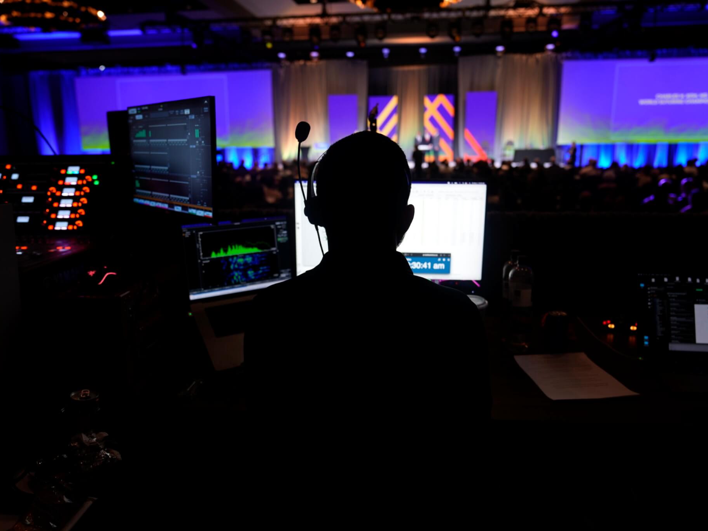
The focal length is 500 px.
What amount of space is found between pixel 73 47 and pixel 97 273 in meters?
13.3

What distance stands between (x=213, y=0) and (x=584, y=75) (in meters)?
8.60

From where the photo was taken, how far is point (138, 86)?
13011 millimetres

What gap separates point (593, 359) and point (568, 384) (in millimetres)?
220

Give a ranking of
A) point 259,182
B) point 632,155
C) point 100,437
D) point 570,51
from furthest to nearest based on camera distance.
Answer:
point 632,155 → point 570,51 → point 259,182 → point 100,437

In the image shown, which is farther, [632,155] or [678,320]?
[632,155]

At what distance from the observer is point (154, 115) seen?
1727 mm

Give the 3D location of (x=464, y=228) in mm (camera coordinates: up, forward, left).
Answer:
(130, 1744, -389)

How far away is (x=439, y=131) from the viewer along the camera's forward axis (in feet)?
42.0

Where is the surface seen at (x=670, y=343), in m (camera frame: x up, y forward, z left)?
(-0.23, 1.49, -0.95)

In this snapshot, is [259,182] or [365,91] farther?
[365,91]

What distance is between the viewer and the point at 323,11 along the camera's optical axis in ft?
29.2

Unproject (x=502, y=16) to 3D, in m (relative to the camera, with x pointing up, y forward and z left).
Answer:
(4.69, 9.35, -2.79)

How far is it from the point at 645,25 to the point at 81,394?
1261 centimetres

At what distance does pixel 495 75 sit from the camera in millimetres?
12302

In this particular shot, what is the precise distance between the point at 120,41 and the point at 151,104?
12180 millimetres

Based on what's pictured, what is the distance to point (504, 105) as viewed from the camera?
12.3m

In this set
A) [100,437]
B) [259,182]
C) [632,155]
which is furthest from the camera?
[632,155]

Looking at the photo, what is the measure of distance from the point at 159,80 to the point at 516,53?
29.5ft

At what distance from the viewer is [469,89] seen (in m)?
12.4

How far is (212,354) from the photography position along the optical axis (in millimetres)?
1458

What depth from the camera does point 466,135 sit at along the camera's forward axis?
1252 centimetres

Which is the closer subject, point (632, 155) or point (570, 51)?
point (570, 51)
